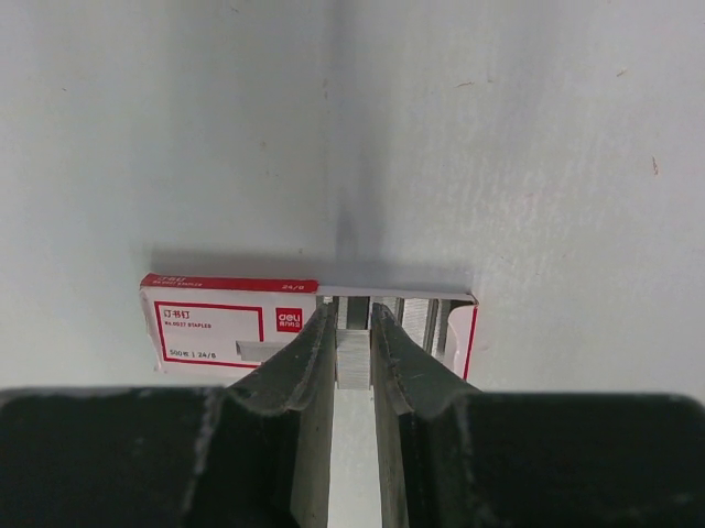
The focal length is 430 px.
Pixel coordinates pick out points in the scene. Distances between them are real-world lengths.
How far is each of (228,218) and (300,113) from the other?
0.154ft

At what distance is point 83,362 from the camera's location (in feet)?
0.621

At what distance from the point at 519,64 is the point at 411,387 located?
112 millimetres

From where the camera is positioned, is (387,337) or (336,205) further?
(336,205)

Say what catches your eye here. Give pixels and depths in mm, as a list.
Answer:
- red-and-white box (215, 321): 163 mm

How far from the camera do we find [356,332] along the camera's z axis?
0.546ft

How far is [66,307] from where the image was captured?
18.0cm

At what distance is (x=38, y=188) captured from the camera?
0.163 meters

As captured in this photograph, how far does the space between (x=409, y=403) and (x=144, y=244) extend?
0.138 meters

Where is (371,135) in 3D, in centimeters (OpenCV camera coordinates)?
(0.5, -4.5, 14.8)

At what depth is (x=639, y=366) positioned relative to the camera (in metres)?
0.172

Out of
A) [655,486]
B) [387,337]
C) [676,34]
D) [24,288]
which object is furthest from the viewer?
[24,288]

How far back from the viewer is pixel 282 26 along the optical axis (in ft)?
0.452

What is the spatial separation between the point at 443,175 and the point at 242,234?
0.253ft

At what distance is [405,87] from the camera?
0.141 metres

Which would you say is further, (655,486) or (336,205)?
(336,205)

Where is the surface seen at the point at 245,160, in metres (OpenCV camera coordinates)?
(-0.040, -0.038, 0.154)

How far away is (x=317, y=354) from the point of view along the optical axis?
9.8 cm
